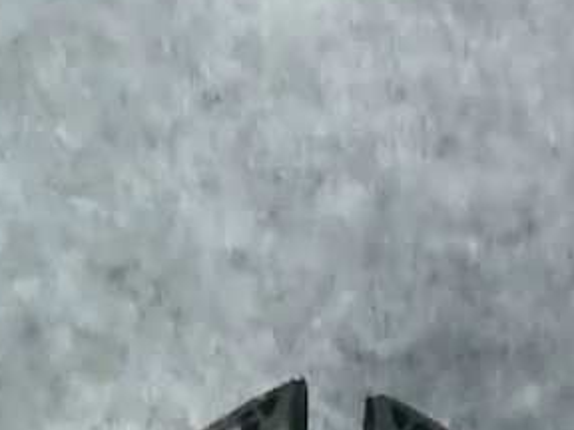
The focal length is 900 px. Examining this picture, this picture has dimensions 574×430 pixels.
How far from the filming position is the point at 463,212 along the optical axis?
14.9cm

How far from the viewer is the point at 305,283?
0.149m

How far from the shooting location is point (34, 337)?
0.505 feet

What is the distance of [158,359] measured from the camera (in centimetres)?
15.0

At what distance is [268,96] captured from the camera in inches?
6.26

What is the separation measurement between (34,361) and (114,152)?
0.123 feet

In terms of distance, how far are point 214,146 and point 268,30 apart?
0.023 m

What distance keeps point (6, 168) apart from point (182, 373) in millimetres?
47

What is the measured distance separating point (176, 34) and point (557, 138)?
0.226ft

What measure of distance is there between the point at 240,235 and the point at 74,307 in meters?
0.030

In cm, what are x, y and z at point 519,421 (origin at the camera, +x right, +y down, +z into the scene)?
(3.7, 3.3, 14.1)

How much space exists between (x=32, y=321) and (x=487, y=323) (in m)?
0.075

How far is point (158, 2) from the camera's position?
16.6cm

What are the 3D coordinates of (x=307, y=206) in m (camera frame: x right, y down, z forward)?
(0.004, -0.002, 0.153)

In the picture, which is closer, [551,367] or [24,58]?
[551,367]

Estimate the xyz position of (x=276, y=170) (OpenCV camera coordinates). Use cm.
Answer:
(-0.2, -0.8, 15.5)

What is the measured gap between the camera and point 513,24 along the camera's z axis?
15.6 cm

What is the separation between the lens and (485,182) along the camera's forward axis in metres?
0.150

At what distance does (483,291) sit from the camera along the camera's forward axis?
0.146 meters

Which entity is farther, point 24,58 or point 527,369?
point 24,58
